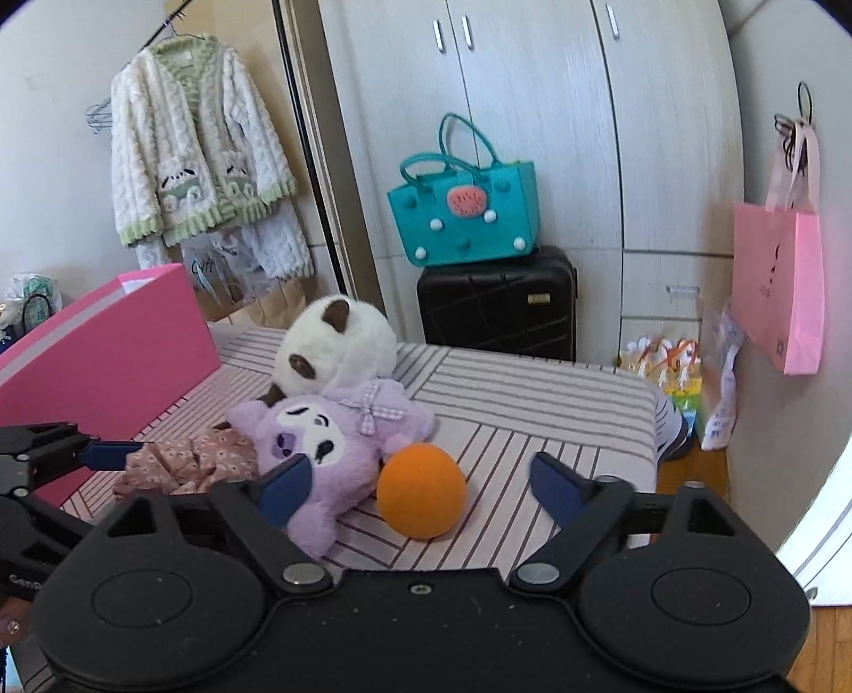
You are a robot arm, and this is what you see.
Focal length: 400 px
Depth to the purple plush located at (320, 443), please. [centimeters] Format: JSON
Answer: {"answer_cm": 18.8}
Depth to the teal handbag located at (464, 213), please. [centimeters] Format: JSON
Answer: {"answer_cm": 78.3}
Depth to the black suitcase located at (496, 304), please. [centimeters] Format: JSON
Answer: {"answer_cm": 83.6}
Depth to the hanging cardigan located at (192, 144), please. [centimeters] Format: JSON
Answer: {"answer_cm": 83.7}
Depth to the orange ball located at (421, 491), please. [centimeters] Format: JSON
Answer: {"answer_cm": 16.0}
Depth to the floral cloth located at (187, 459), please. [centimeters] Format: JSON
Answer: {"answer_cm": 18.5}
